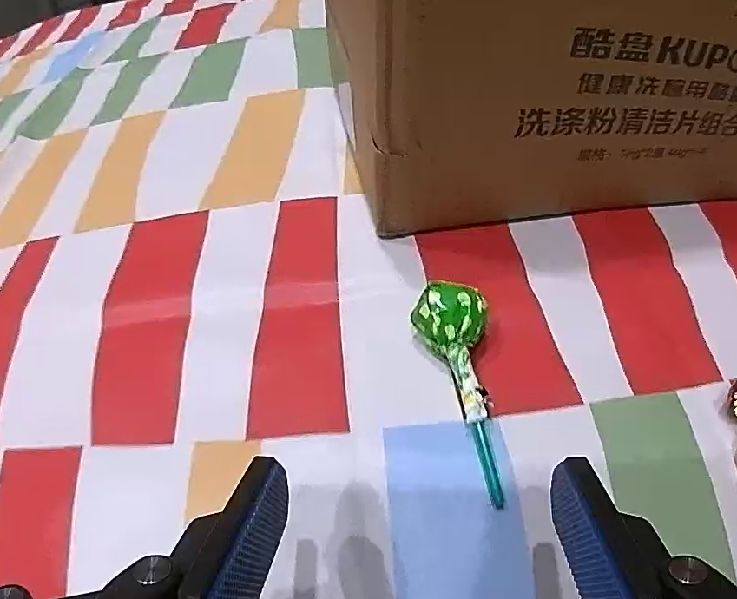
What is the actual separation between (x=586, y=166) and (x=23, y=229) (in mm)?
285

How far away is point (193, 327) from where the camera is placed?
19.9 centimetres

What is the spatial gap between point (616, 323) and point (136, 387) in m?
0.184

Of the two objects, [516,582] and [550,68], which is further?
[550,68]

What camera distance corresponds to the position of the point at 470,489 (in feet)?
0.505

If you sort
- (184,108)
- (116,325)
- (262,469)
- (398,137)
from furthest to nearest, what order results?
1. (184,108)
2. (116,325)
3. (398,137)
4. (262,469)

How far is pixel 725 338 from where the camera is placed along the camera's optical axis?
0.602ft

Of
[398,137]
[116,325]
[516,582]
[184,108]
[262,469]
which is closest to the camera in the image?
[262,469]

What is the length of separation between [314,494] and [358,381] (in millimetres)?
42

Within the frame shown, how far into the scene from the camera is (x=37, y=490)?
0.514 ft

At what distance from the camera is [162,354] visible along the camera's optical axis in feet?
0.629

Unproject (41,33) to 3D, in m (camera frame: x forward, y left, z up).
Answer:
(0.496, 0.400, 0.322)

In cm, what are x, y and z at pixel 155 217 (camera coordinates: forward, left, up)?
(24.4, 10.4, 4.0)

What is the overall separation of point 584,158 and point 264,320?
14.4cm

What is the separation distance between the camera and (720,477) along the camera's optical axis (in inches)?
5.77

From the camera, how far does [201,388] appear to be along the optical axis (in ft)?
0.597

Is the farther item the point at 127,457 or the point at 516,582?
the point at 127,457

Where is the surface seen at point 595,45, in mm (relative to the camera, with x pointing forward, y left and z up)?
(159, -77, 90)

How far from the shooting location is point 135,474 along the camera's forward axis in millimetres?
161

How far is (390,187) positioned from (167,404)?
0.374 ft

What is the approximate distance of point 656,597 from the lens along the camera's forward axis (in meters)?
0.064

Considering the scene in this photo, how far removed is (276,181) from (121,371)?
11.8 centimetres

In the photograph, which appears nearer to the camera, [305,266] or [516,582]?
[516,582]
